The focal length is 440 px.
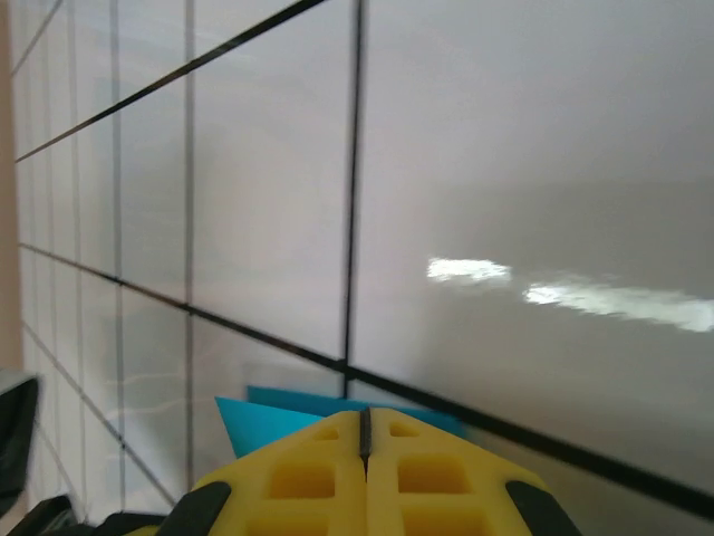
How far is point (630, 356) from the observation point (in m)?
0.07

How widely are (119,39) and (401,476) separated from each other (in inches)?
10.65

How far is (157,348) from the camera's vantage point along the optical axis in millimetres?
219

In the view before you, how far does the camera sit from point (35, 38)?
0.41 meters

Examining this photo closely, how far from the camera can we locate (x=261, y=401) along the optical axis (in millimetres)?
150

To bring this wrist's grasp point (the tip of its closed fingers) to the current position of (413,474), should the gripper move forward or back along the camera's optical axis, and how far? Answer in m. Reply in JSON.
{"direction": "back", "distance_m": 0.022}

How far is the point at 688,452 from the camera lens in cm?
6.5

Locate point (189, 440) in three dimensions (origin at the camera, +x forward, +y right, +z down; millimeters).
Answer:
(195, -75, 75)

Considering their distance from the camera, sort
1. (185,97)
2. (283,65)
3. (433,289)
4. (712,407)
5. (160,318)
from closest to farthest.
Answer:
(712,407) < (433,289) < (283,65) < (185,97) < (160,318)

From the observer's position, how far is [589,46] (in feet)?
0.23

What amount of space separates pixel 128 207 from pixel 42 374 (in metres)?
0.35

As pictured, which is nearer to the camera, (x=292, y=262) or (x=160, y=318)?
(x=292, y=262)

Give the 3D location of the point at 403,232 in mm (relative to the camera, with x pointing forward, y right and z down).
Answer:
(102, 11, -9)

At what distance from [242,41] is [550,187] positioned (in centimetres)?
12.0

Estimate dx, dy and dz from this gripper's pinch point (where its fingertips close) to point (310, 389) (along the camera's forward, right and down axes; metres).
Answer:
(0.037, -0.016, 0.000)

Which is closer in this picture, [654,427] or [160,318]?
[654,427]

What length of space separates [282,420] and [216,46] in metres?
0.14

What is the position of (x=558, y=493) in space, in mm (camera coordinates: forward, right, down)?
(79, 36, 40)

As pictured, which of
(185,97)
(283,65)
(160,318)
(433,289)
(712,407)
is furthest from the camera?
(160,318)

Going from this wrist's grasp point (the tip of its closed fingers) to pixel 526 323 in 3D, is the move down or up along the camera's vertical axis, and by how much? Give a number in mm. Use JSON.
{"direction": "up", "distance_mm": 25}

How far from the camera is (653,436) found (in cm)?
6.8

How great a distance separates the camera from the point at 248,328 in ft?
0.51

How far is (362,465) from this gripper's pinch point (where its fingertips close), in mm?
26

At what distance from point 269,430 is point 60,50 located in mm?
367

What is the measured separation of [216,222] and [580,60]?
13.2 centimetres

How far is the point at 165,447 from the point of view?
21.7 cm

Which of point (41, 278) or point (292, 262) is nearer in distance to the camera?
point (292, 262)
